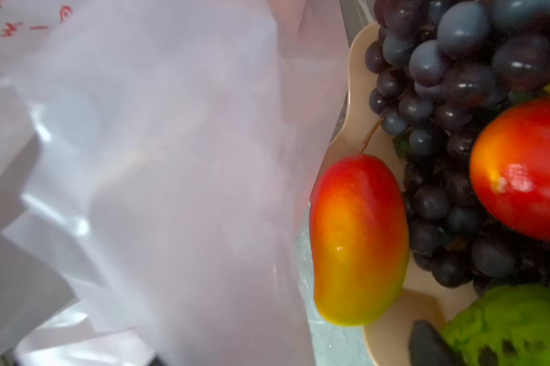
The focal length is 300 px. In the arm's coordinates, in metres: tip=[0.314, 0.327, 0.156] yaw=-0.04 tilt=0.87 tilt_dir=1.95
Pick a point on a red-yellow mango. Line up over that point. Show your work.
Red-yellow mango: pixel (355, 240)
Where the gripper would land: (359, 317)
Gap right in the picture ≈ 0.003 m
Gap up in the picture ≈ 0.032 m
Picture right, in the arm's axes = (cos(yaw), sin(yaw)) = (cos(-0.04), sin(-0.04)) = (0.999, -0.040)
Picture up, in the arm's axes = (-sin(yaw), cos(yaw)) = (0.040, 0.999)
Move = gap right × picture right + gap up × picture up = 0.003 × (0.999, -0.040) + 0.032 × (0.040, 0.999) = (0.004, 0.032) m
Goal = tip + move = (0.314, 0.327) + (0.004, 0.032) = (0.318, 0.359) m
Distance to move = √(0.004² + 0.032²) = 0.032 m
Lined up before the move (within 0.02 m)? 0.032 ≥ 0.02, so no
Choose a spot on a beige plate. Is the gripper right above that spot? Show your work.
Beige plate: pixel (391, 337)
Where the gripper would land: (359, 317)
Gap right in the picture ≈ 0.008 m
Gap up in the picture ≈ -0.011 m
Picture right, in the arm's axes = (cos(yaw), sin(yaw)) = (cos(-0.04), sin(-0.04)) = (0.999, -0.040)
Picture up, in the arm's axes = (-sin(yaw), cos(yaw)) = (0.040, 0.999)
Move = gap right × picture right + gap up × picture up = 0.008 × (0.999, -0.040) + (-0.011) × (0.040, 0.999) = (0.008, -0.011) m
Goal = tip + move = (0.314, 0.327) + (0.008, -0.011) = (0.322, 0.316) m
Distance to move = √(0.008² + (-0.011)²) = 0.014 m
Lined up (within 0.02 m)? 0.014 < 0.02, so yes
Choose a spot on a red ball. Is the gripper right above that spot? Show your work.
Red ball: pixel (548, 171)
Where the gripper would land: (359, 317)
Gap right in the picture ≈ 0.075 m
Gap up in the picture ≈ 0.048 m
Picture right, in the arm's axes = (cos(yaw), sin(yaw)) = (cos(-0.04), sin(-0.04)) = (0.999, -0.040)
Picture up, in the arm's axes = (-sin(yaw), cos(yaw)) = (0.040, 0.999)
Move = gap right × picture right + gap up × picture up = 0.075 × (0.999, -0.040) + 0.048 × (0.040, 0.999) = (0.077, 0.045) m
Goal = tip + move = (0.314, 0.327) + (0.077, 0.045) = (0.391, 0.372) m
Distance to move = √(0.077² + 0.045²) = 0.089 m
Lined up (within 0.02 m)? 0.089 ≥ 0.02, so no
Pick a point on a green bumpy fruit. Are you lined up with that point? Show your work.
Green bumpy fruit: pixel (538, 360)
Where the gripper would land: (359, 317)
Gap right in the picture ≈ 0.064 m
Gap up in the picture ≈ -0.005 m
Picture right, in the arm's axes = (cos(yaw), sin(yaw)) = (cos(-0.04), sin(-0.04)) = (0.999, -0.040)
Picture up, in the arm's axes = (-sin(yaw), cos(yaw)) = (0.040, 0.999)
Move = gap right × picture right + gap up × picture up = 0.064 × (0.999, -0.040) + (-0.005) × (0.040, 0.999) = (0.064, -0.008) m
Goal = tip + move = (0.314, 0.327) + (0.064, -0.008) = (0.378, 0.319) m
Distance to move = √(0.064² + (-0.008)²) = 0.064 m
Lined up (within 0.02 m)? 0.064 ≥ 0.02, so no
